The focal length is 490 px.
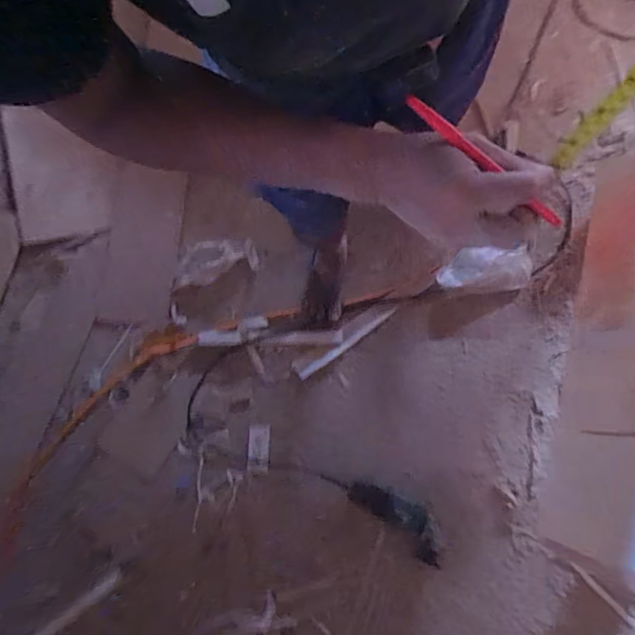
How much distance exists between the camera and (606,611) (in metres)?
1.084

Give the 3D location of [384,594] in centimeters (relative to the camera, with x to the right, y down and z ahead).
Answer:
(15.4, 63.4, 111.2)

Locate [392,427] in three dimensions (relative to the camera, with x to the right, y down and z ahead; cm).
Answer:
(18.8, 27.6, 122.1)

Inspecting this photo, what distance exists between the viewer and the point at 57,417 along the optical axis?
4.030 ft

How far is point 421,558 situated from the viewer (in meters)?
1.109

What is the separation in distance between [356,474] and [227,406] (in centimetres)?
37.6

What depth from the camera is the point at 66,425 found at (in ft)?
4.033

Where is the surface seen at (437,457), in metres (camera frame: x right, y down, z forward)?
(0.292, 0.342, 1.187)

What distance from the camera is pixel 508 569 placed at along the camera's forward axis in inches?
43.41

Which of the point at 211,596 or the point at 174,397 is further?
the point at 174,397

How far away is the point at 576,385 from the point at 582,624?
823mm

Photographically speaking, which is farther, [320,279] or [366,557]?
[320,279]

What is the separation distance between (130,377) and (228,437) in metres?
0.307

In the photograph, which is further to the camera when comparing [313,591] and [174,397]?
[174,397]

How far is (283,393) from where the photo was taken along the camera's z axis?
1.242m

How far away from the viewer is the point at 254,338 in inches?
50.91

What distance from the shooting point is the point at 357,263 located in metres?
1.311

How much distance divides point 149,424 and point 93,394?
6.32 inches

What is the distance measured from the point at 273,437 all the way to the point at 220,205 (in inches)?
26.02

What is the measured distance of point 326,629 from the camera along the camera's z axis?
3.664 feet

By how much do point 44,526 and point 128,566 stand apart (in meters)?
0.244
